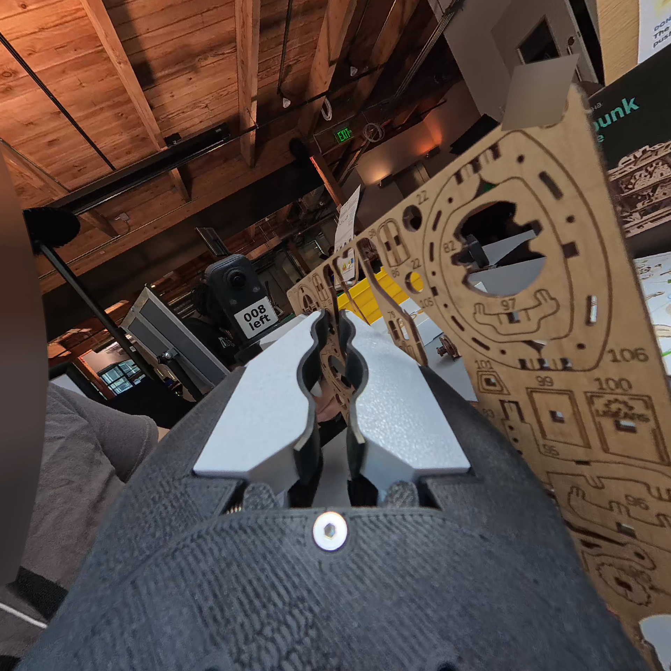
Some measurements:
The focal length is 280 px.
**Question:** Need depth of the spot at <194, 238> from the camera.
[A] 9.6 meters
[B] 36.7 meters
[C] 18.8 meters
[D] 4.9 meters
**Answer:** [D] 4.9 meters

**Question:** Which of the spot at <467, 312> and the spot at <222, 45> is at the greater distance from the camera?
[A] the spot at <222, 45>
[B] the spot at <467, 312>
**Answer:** [A] the spot at <222, 45>

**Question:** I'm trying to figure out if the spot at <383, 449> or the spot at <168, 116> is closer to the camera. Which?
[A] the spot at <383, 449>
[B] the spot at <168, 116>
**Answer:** [A] the spot at <383, 449>

